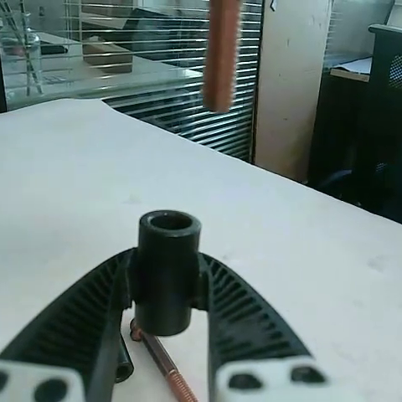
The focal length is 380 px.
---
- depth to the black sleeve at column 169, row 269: 120 mm.
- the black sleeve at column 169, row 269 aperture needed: 23 mm.
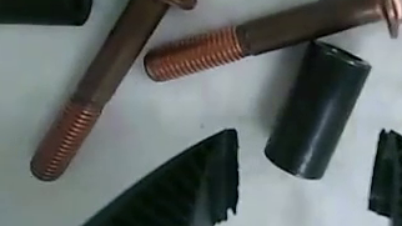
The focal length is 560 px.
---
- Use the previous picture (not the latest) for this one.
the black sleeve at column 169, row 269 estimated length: 43 mm.
